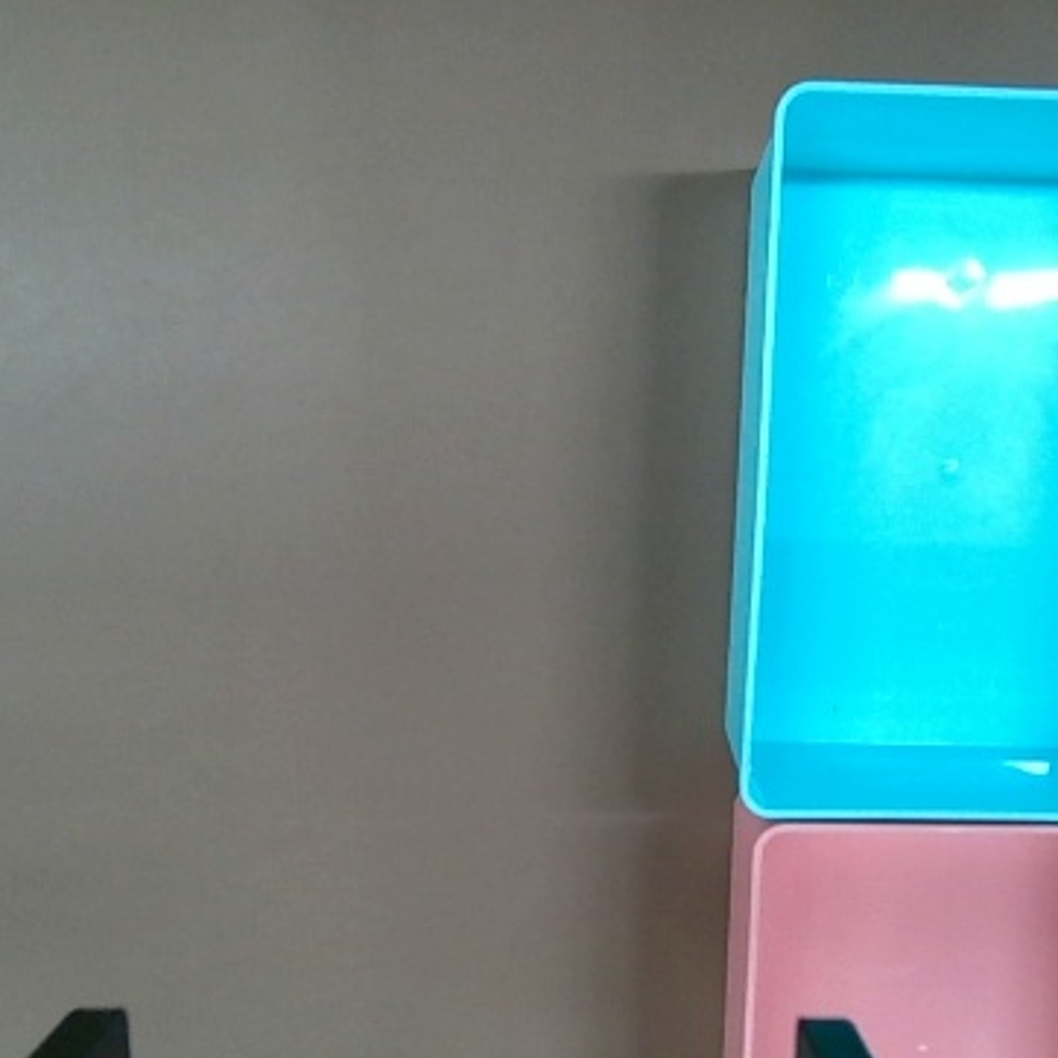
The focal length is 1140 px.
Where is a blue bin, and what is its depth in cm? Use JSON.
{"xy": [1030, 302], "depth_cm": 58.3}
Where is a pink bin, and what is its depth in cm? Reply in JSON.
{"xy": [1044, 980], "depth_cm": 63.3}
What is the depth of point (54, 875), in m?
0.617
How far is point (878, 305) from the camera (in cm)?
58.2
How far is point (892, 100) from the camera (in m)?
0.481
